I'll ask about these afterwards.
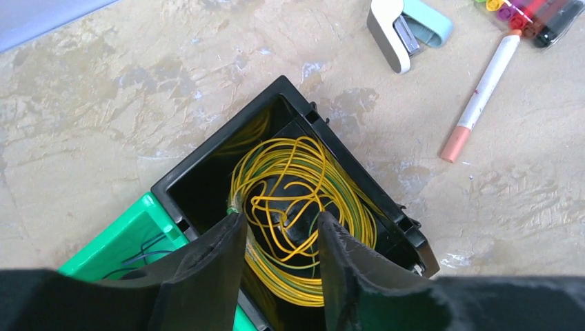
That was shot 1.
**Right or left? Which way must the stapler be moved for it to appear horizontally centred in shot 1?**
Left.

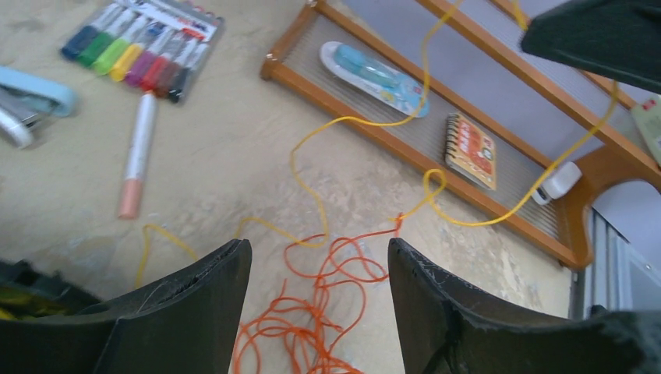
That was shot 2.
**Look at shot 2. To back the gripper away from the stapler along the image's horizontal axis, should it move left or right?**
Right.

